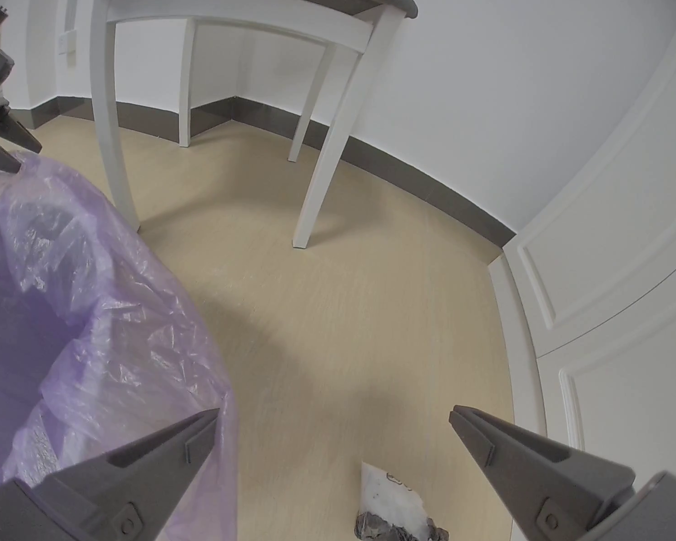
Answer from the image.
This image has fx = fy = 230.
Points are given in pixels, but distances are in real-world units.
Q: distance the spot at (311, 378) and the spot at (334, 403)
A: 5.0 cm.
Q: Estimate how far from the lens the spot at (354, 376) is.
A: 34.7 cm.
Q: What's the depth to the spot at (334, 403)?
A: 30.9 cm.
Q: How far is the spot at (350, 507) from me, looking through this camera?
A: 22.0 cm.
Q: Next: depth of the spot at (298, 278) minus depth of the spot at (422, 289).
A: -10.7 cm.
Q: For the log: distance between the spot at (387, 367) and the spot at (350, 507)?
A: 22.5 cm.
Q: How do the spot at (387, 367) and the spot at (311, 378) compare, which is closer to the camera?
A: The spot at (311, 378).
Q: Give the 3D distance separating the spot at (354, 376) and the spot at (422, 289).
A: 28.3 cm.
